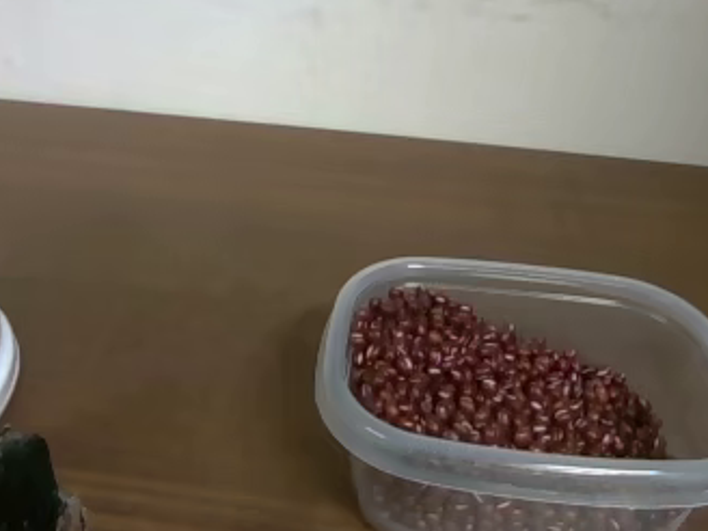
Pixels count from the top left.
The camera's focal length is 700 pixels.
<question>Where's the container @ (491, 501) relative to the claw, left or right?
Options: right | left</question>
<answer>right</answer>
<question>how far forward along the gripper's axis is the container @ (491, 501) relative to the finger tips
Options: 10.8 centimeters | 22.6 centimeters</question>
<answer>10.8 centimeters</answer>
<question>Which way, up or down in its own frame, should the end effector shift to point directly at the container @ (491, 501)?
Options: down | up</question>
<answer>down</answer>
